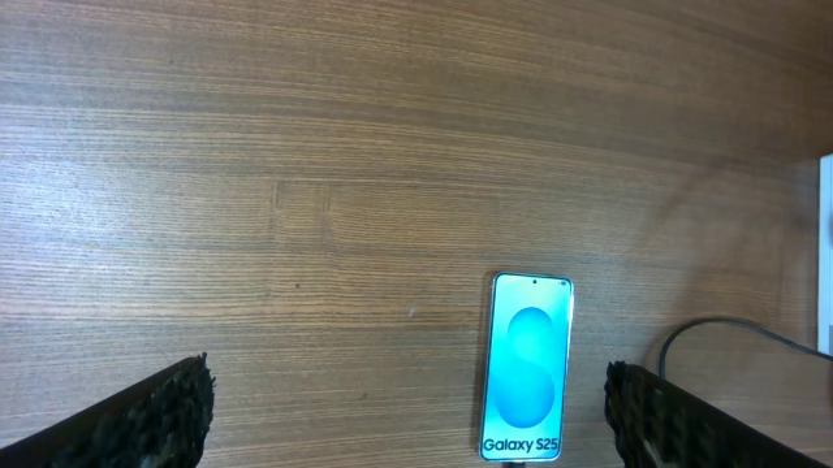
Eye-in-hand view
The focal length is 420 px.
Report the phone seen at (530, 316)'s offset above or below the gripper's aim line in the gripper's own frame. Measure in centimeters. down 13.4
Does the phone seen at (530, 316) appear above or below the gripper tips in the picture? above
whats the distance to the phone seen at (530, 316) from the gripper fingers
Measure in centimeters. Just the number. 25.9
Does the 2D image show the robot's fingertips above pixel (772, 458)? yes
